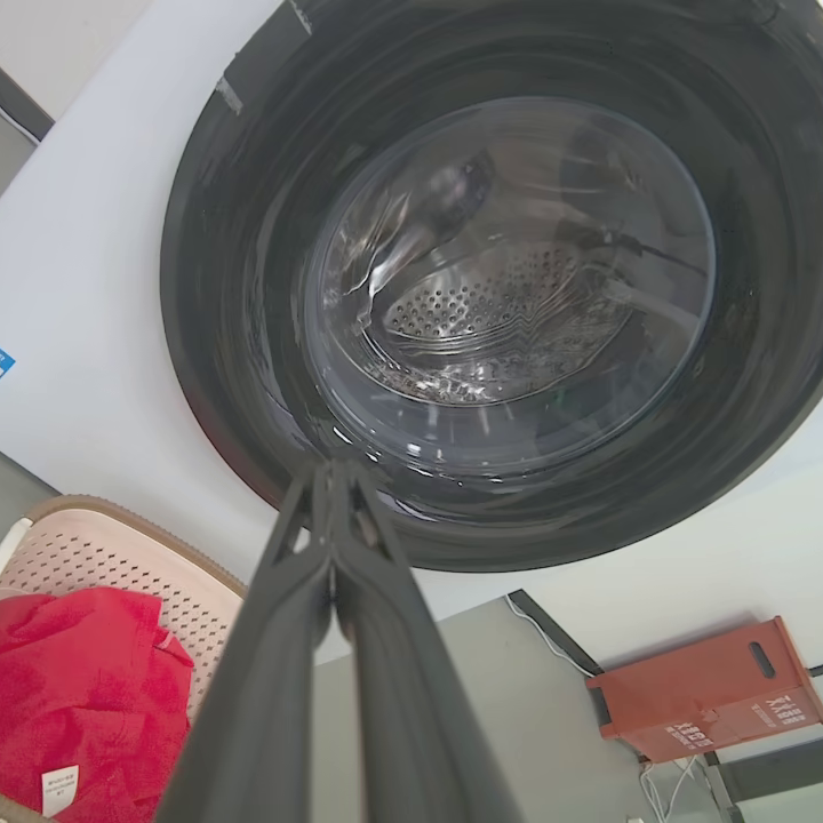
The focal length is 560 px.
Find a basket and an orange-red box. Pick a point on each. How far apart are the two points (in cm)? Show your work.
Basket: at (89, 554), depth ≈ 46.9 cm
Orange-red box: at (706, 685), depth ≈ 127.7 cm
Offset across the image ≈ 121.2 cm
Depth offset = 127.7 - 46.9 = 80.8 cm
Total distance = √(offset across the image² + depth offset²) = √(121.2² + 80.8²) = 145.7 cm
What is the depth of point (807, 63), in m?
0.272
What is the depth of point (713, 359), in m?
0.401
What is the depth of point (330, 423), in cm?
45.6
